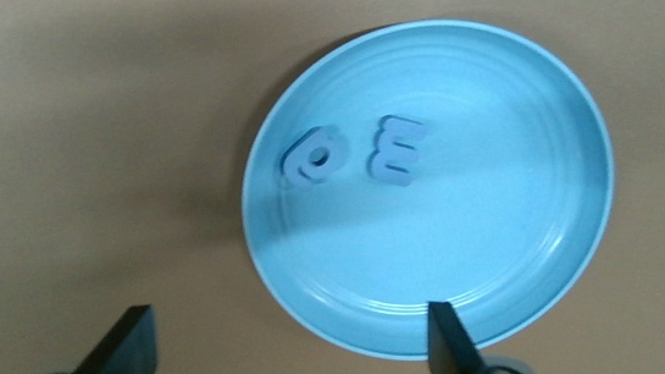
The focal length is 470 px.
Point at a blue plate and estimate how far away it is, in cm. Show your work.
Location: (433, 164)
Opposite edges: (245, 224), (611, 151)
Apparent size = sqrt((611 - 245)**2 + (224 - 151)**2) = 373 px
Actual size ~ 19.3 cm
Depth = focal length * actual size / apparent size = 470 * 19.3 / 373 = 24.3 cm
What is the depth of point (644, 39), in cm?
25.0
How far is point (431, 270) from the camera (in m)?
0.28
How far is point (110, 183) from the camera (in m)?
0.27
